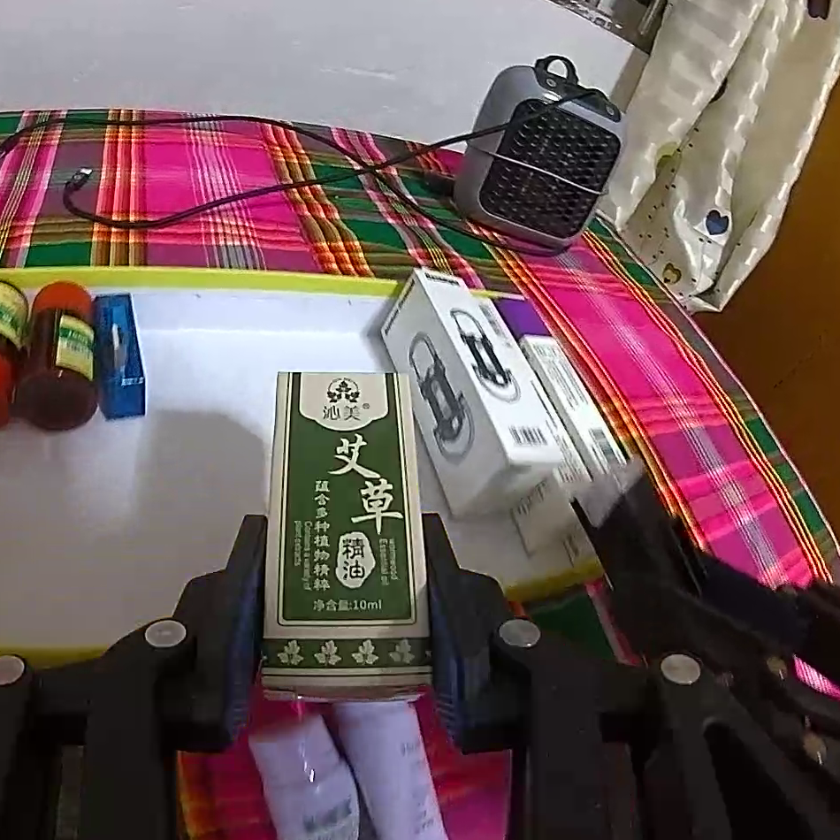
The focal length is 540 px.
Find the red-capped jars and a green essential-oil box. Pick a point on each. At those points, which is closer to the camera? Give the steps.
Red-capped jars: at (60, 363), depth ≈ 16.9 cm
Green essential-oil box: at (346, 519), depth ≈ 10.2 cm
Comparison: 10.2 < 16.9
Closer to the camera: green essential-oil box
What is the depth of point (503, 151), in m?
0.354
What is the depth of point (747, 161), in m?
0.636
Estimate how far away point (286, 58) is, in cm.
55.6
